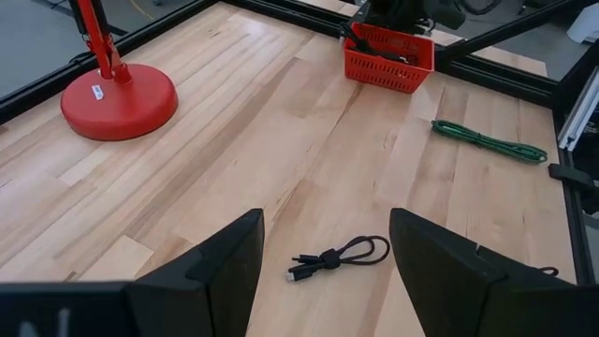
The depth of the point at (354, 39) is 53.0 cm.
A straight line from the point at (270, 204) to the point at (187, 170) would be 11.6 cm long.
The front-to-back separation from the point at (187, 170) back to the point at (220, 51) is 18.0 cm.
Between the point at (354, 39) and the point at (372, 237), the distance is 35.7 cm.
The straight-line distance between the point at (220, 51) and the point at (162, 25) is 13.3 cm.
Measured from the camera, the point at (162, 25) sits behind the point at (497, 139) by 9.5 cm.
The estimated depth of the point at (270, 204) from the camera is 36.5 cm.
